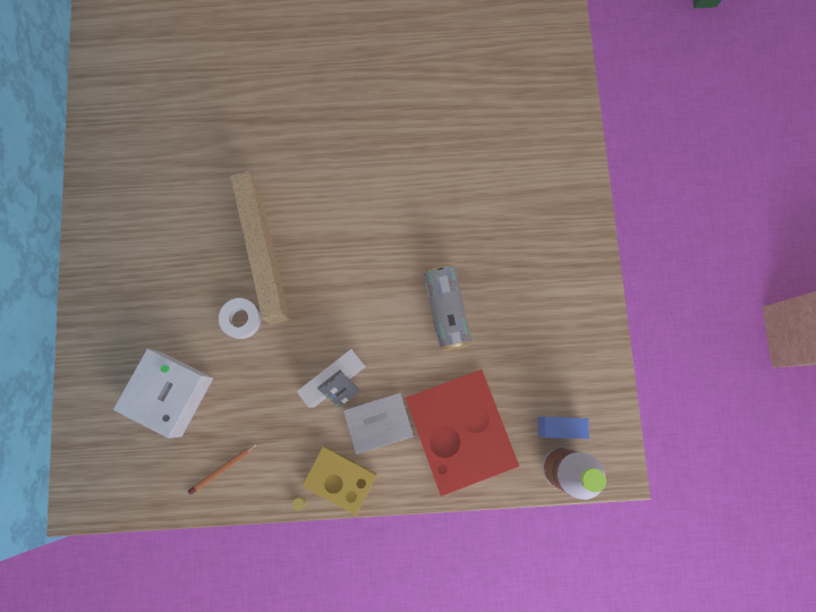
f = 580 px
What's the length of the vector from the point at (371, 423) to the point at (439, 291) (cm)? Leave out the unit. 23.8
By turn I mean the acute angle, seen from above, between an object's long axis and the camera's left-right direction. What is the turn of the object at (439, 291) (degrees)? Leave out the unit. 79
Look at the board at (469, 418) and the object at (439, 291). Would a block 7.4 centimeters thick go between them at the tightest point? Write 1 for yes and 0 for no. 0
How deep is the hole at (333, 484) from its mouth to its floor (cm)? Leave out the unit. 1.0
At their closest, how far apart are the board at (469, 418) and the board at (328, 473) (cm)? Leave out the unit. 8.3
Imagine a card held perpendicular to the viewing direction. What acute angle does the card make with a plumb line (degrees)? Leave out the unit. 80
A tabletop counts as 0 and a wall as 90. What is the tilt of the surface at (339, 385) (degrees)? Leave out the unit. 70
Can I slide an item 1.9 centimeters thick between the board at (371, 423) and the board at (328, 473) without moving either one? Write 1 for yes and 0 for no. 0
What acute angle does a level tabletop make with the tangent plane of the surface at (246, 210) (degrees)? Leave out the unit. 0
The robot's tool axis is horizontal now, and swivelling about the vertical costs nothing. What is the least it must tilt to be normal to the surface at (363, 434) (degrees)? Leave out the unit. 90
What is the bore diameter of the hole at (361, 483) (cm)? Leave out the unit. 1.5
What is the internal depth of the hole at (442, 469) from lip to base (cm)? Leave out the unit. 0.5
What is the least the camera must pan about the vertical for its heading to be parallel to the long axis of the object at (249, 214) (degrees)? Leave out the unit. 13
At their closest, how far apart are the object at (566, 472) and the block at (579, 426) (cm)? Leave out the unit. 1.7
